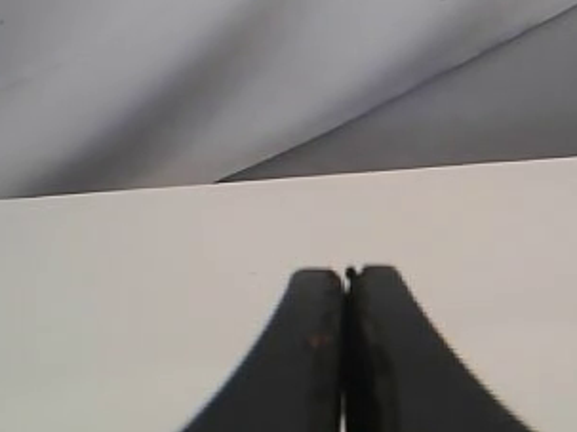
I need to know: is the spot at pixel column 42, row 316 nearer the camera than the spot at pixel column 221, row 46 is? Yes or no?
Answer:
Yes.
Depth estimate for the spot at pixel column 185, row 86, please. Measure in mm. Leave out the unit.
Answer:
918
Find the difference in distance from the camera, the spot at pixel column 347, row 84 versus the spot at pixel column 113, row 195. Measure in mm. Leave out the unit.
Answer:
229
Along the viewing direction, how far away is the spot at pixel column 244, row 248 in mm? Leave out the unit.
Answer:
627
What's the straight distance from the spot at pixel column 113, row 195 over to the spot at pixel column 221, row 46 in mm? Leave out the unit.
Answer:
249
